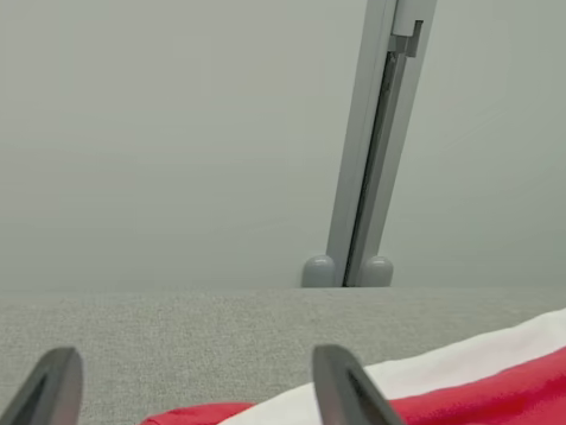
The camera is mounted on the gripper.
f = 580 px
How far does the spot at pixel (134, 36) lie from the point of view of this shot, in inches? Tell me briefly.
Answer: The spot at pixel (134, 36) sits about 23.5 inches away.
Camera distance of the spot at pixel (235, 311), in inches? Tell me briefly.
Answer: 13.8 inches from the camera.
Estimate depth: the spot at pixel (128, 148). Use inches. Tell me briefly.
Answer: 25.0 inches.
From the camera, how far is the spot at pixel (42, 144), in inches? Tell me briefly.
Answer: I'd say 24.1 inches.
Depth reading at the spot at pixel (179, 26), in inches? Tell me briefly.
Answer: 23.7 inches from the camera.
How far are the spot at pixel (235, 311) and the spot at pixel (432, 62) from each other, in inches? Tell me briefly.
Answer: I'd say 16.7 inches.
